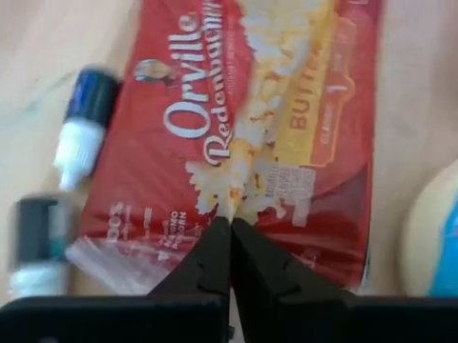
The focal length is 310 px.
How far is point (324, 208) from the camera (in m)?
0.105
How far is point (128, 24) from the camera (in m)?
0.141
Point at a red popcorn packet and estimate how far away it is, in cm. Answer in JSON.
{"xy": [239, 142], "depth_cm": 10.9}
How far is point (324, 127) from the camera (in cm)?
11.1
